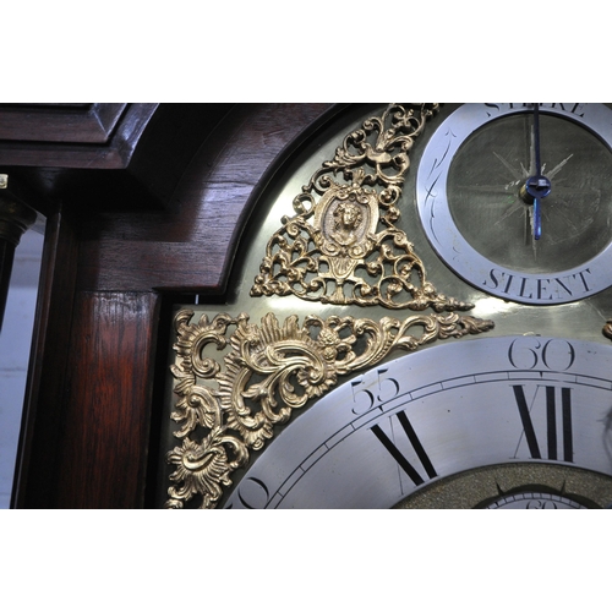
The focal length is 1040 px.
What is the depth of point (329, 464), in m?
0.395
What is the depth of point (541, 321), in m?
0.409
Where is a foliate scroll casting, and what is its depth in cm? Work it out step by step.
Pixel: (269, 381)
Edges: (169, 454), (490, 322)
Size in the image = √((490 − 169)² + (454 − 322)²) = 347 px
Real size ≈ 13.6 cm
Depth = focal length × real size / size in the image = 1040 × 13.6 / 347 = 40.8 cm
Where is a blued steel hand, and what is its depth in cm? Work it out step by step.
Pixel: (536, 180)
Edges: (536, 103), (537, 239)
Size in the image = √((537 − 536)² + (239 − 103)²) = 136 px
Real size ≈ 5.4 cm
Depth = focal length × real size / size in the image = 1040 × 5.4 / 136 = 41.3 cm
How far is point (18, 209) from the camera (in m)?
0.402
